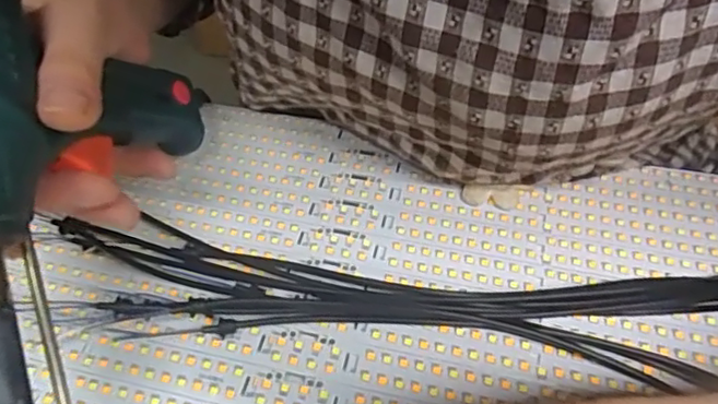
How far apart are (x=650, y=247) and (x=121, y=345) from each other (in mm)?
234

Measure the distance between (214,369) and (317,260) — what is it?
2.53 inches

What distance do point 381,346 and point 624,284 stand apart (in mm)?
108

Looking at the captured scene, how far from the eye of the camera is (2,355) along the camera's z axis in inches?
7.14

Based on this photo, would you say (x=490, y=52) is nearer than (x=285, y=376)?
Yes

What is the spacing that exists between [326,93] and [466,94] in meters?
0.071

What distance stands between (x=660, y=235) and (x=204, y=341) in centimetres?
20.9

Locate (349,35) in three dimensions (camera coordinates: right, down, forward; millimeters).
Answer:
(-4, -64, 236)

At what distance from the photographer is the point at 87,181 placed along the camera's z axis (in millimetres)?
230

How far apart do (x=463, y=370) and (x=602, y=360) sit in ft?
0.181

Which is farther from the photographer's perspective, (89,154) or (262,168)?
(262,168)

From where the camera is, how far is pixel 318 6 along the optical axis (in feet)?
0.761

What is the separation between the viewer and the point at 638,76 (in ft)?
0.671

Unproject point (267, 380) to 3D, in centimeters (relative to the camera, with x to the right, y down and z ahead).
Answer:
(-3.6, 7.0, 25.2)

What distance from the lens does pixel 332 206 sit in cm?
30.7

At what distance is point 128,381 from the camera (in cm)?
25.4

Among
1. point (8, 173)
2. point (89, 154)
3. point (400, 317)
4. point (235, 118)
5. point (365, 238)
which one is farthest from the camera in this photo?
point (235, 118)

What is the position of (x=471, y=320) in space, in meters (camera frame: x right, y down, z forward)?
(0.045, 0.047, 0.253)

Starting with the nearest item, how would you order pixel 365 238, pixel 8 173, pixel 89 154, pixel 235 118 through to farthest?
pixel 8 173 → pixel 89 154 → pixel 365 238 → pixel 235 118

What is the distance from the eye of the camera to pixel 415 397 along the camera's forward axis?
0.807 ft

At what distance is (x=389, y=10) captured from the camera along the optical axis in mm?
213

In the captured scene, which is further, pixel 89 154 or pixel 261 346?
pixel 261 346

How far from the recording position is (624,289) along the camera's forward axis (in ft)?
0.890
